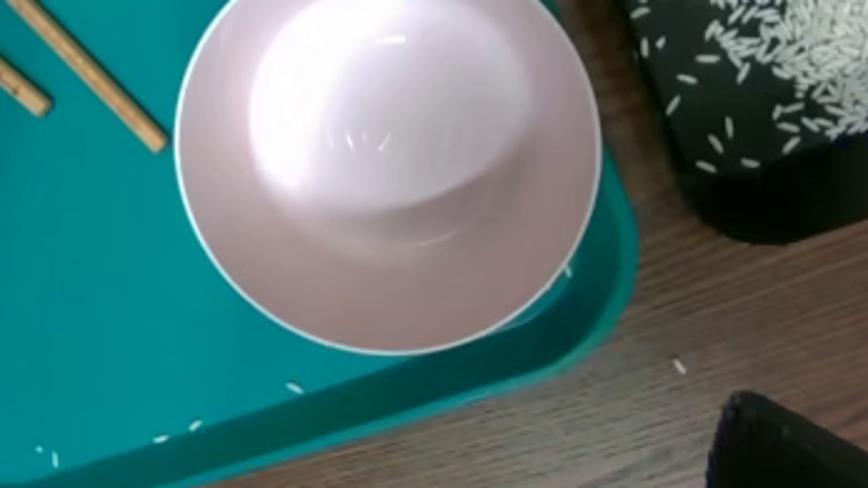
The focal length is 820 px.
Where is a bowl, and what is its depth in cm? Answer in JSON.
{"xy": [388, 141], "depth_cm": 27.4}
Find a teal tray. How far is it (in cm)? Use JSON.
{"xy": [6, 281], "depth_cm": 31.5}
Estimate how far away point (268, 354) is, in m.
0.301
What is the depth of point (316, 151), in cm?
27.8
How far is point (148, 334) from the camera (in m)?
0.308
